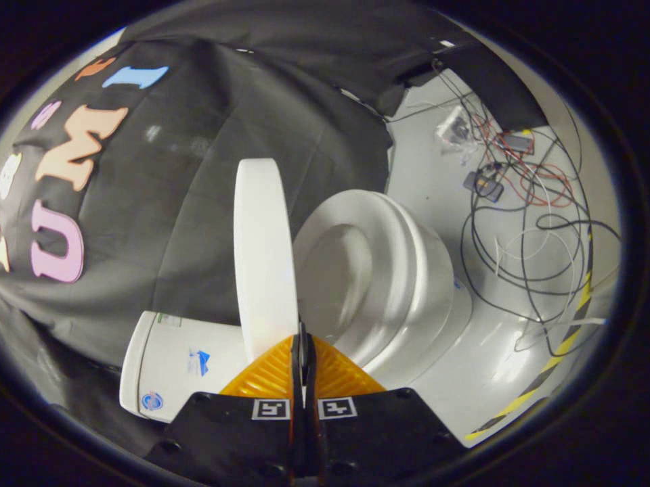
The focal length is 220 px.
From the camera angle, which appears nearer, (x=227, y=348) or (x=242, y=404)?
(x=242, y=404)

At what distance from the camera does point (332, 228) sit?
1.145ft

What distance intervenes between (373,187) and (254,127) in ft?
1.659

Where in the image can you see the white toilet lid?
[263, 257]

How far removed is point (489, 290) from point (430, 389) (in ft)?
1.077

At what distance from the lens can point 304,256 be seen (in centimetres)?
38.9

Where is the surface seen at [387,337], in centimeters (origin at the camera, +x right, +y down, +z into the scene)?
(6.8, 11.0, 20.6)

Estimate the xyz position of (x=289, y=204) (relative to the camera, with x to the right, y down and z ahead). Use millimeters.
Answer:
(-114, -147, 710)

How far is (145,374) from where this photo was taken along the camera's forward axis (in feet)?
0.735

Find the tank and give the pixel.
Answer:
(172,368)

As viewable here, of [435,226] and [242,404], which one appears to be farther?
[435,226]

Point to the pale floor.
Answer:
(493,352)

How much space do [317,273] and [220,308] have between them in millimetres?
465

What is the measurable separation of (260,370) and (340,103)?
997mm

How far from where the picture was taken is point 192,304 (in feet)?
1.985

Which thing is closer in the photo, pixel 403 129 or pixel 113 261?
pixel 113 261

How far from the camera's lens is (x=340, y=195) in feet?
1.110

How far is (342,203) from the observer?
1.078 ft

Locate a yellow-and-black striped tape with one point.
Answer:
[548,368]

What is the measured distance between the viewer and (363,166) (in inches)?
31.32

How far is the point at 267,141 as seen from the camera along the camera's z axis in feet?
2.171
